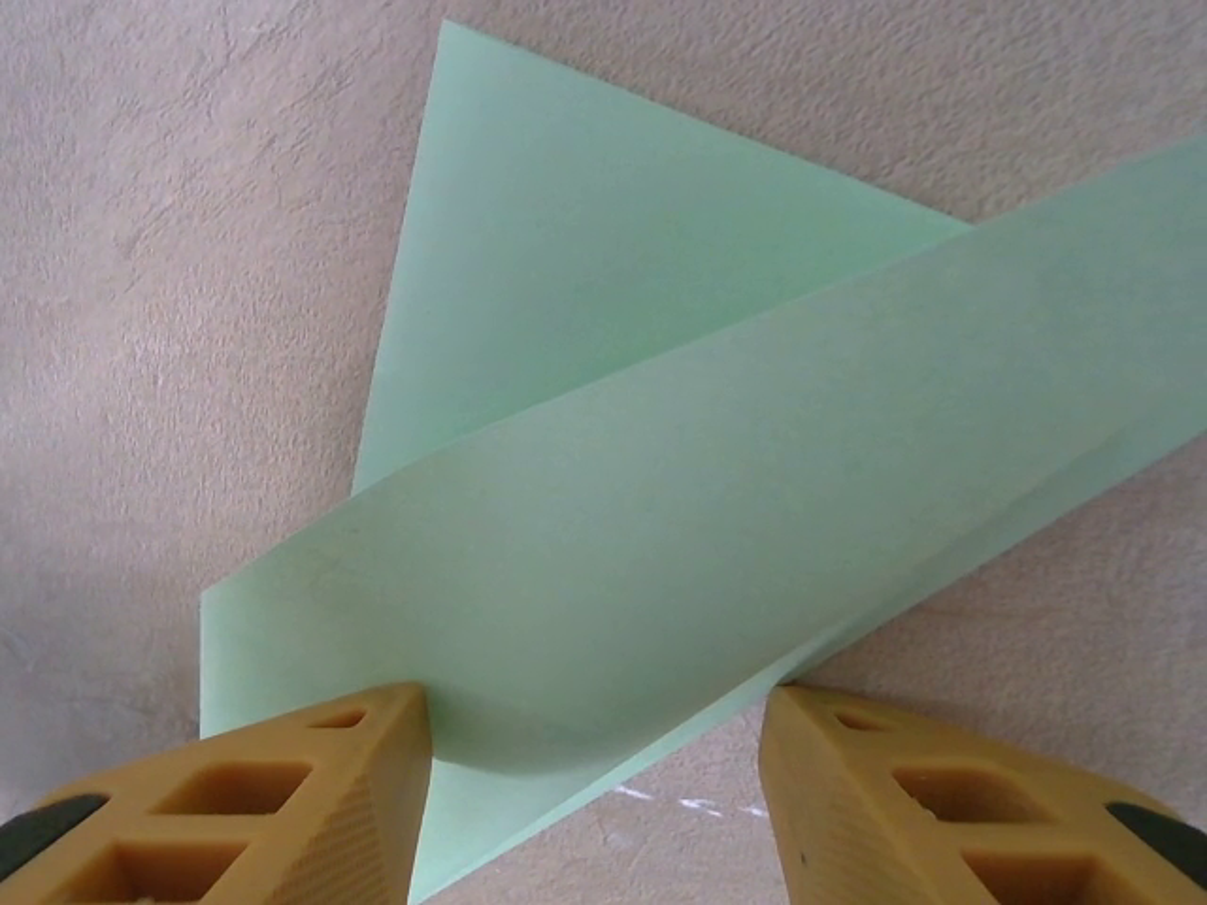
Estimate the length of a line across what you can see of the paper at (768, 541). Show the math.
Actual size ≈ 3.6 cm
Opposite edges: (657, 356), (831, 646)
Apparent size = √((831 − 657)² + (646 − 356)²) = 338 px
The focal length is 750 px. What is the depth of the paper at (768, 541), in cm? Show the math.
Depth = focal length × actual size ÷ apparent size = 750 × 3.6 ÷ 338 = 8.0 cm
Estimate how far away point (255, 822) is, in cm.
6.1
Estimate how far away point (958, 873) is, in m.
0.055
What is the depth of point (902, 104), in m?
0.063
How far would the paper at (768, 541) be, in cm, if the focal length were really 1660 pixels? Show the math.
Depth = focal length × actual size ÷ apparent size = 1660 × 3.6 ÷ 338 = 17.7 cm
